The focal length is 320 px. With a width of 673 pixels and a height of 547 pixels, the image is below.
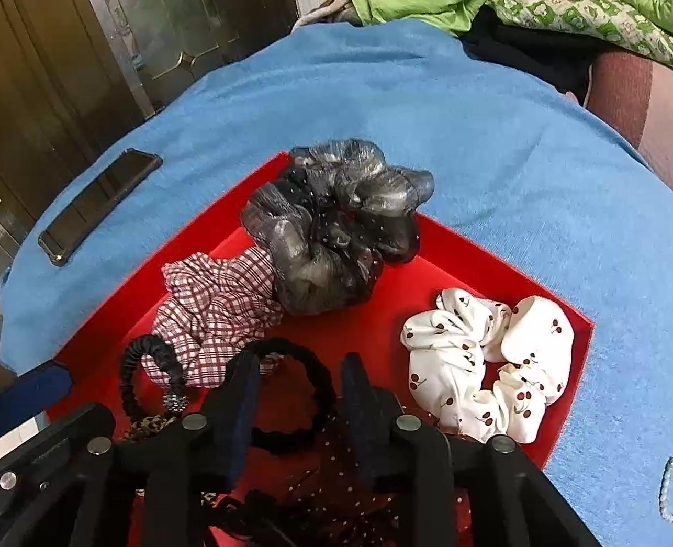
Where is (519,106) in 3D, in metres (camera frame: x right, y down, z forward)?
(0.239, -0.209, 0.319)

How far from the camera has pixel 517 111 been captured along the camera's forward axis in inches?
12.31

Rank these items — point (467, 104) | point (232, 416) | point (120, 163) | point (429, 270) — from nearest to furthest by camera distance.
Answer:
point (232, 416) → point (429, 270) → point (120, 163) → point (467, 104)

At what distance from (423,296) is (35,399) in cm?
20.3

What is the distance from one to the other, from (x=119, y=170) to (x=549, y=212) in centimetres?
42.5

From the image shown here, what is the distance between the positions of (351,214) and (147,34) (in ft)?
2.596

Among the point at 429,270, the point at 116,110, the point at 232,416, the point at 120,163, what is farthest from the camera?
the point at 116,110

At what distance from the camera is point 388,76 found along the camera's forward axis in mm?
357

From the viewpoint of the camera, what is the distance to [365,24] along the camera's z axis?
0.475m

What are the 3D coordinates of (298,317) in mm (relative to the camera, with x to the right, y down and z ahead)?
(-21, 25, 177)

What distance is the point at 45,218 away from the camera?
0.270m

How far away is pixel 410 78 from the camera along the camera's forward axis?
0.352 m

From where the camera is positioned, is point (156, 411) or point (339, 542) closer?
point (339, 542)

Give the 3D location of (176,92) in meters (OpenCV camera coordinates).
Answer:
(-0.409, -0.484, 0.672)

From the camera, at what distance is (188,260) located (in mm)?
176

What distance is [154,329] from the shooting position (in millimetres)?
148

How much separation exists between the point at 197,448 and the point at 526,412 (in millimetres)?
122

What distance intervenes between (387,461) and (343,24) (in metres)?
0.669

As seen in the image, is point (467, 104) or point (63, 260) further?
point (467, 104)

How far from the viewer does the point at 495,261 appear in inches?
6.24

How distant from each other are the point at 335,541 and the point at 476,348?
10.3 centimetres

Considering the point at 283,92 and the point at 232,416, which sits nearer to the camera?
the point at 232,416

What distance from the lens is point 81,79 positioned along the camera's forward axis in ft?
1.464
